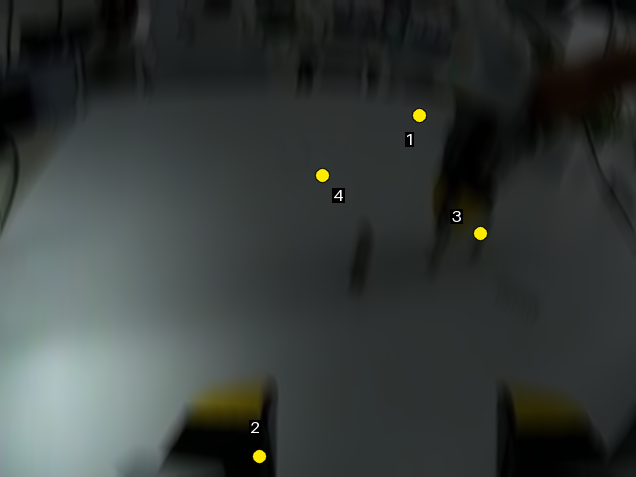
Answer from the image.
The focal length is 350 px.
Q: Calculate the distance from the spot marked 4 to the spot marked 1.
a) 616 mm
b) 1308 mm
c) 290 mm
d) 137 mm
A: a
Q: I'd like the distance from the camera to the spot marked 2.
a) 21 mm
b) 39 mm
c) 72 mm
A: c
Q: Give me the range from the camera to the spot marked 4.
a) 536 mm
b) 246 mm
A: a
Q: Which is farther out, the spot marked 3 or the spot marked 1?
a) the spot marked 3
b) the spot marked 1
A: b
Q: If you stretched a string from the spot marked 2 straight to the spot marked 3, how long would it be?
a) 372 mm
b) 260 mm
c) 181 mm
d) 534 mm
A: a
